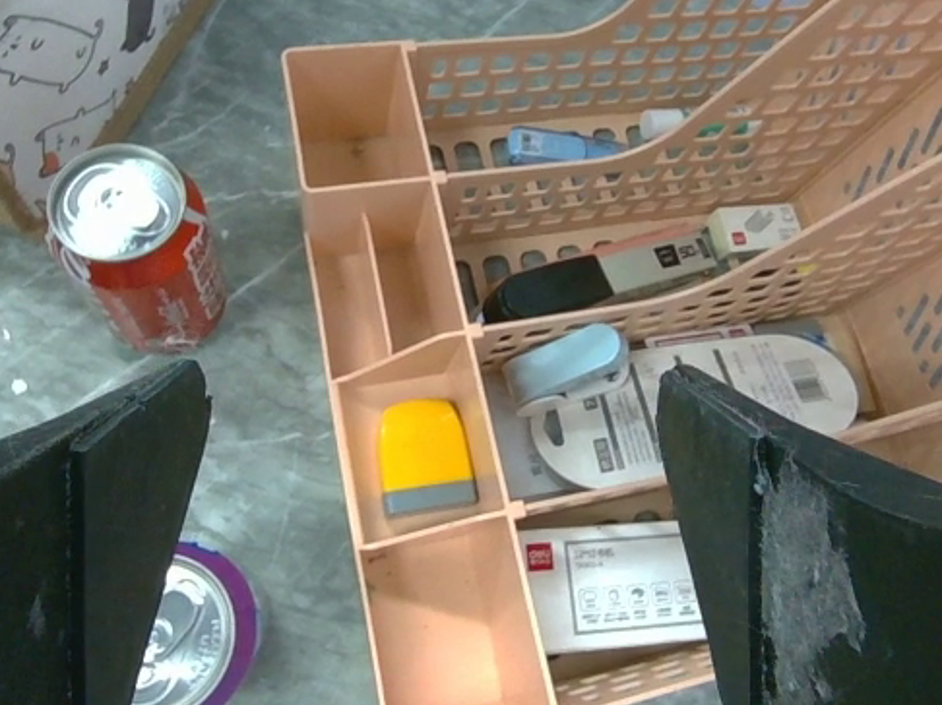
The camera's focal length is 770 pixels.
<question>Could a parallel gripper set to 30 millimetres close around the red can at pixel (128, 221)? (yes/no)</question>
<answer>No</answer>
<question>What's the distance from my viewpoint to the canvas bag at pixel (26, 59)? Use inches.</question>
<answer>13.6 inches</answer>
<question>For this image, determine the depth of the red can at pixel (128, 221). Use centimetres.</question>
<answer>30.8 centimetres</answer>
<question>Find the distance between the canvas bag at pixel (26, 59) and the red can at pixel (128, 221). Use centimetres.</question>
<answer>10.8 centimetres</answer>
